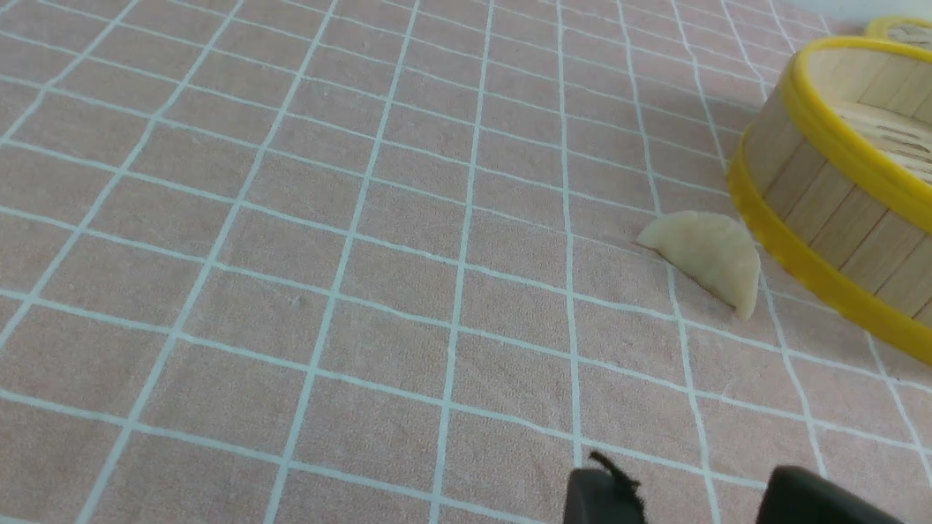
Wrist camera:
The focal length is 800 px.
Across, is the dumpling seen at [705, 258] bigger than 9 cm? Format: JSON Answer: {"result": false}
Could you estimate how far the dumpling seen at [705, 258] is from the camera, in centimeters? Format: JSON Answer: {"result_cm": 37.8}
